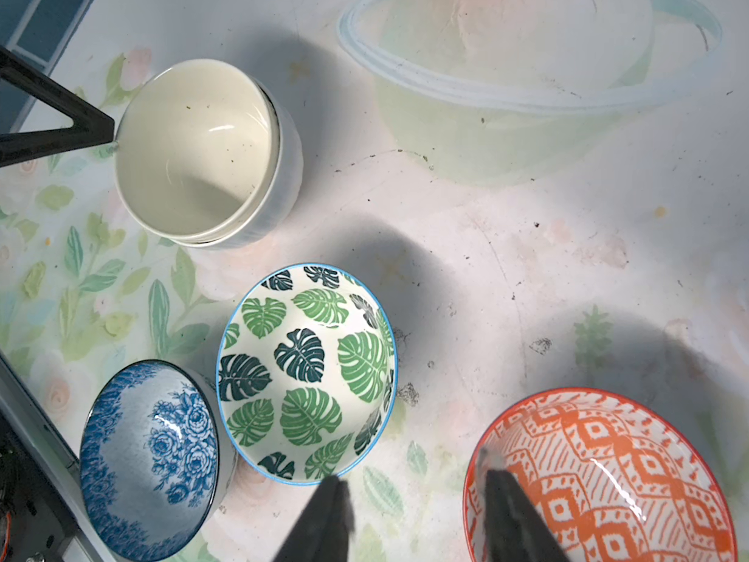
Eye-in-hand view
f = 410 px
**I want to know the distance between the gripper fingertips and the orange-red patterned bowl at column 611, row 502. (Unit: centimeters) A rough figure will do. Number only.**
19

